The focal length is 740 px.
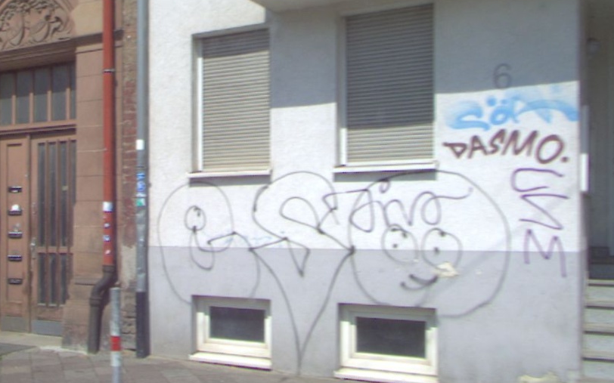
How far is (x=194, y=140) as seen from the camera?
25.6 ft

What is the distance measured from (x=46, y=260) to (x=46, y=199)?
877 mm

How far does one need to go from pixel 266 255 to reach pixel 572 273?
2.72 m

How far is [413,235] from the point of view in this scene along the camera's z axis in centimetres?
684

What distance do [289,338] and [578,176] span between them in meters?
2.88

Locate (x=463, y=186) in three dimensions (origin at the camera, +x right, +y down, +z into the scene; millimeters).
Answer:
(1330, -32, 6695)

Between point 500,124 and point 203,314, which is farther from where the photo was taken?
point 203,314

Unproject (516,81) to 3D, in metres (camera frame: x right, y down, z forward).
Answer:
(1.71, -0.88, 6.55)

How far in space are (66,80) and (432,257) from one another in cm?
490

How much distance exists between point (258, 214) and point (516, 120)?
252 cm

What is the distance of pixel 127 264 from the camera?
26.4 feet

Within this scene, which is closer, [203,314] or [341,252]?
[341,252]

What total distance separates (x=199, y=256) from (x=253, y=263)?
0.65m

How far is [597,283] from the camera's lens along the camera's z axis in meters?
7.14

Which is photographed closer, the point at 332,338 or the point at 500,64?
the point at 500,64

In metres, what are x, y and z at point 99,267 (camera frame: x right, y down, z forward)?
(-2.37, 0.82, 8.22)

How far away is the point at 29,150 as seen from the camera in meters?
9.07

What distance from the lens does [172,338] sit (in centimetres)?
778

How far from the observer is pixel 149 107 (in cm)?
800

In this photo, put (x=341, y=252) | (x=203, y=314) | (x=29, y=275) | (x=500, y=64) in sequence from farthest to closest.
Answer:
(x=29, y=275)
(x=203, y=314)
(x=341, y=252)
(x=500, y=64)

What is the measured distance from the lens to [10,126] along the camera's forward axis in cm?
918

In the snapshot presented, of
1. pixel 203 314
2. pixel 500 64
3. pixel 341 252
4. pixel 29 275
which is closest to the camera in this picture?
pixel 500 64

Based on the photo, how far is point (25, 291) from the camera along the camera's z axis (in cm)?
905
